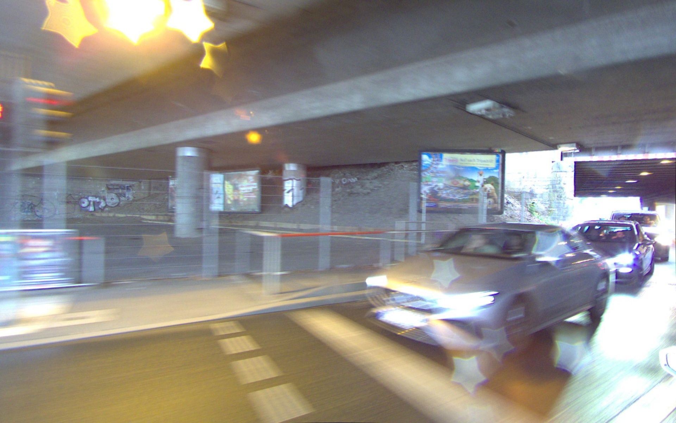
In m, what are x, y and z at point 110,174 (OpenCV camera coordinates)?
(-23.07, -3.82, 34.67)

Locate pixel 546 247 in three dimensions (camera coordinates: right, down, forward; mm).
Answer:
(2558, 396, 4314)

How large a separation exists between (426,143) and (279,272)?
10.2 metres

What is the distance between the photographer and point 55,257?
18.8 feet

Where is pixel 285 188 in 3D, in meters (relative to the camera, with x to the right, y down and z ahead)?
(-3.66, -1.63, 23.02)

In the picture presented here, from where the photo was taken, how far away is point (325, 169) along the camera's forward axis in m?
28.1

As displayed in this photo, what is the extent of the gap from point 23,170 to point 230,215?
22018 millimetres

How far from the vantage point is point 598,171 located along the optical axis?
2584 cm

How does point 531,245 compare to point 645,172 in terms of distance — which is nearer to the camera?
point 531,245

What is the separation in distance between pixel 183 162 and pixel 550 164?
20393 millimetres

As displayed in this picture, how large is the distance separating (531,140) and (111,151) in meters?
21.2

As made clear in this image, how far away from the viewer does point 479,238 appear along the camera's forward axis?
571 centimetres

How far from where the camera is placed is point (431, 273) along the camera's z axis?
406 centimetres

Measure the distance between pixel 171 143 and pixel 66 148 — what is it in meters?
11.9

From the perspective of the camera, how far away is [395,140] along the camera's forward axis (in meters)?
15.0

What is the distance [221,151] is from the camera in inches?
729

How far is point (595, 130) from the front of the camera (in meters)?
12.7

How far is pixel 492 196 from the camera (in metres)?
16.1

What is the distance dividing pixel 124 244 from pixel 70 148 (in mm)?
13930

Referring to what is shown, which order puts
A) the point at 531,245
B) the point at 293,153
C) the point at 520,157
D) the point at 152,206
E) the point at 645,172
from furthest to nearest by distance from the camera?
the point at 152,206 → the point at 645,172 → the point at 520,157 → the point at 293,153 → the point at 531,245

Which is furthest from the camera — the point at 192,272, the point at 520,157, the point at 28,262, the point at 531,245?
the point at 520,157

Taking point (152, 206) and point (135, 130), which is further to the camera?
point (152, 206)

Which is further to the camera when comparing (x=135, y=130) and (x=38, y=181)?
(x=38, y=181)
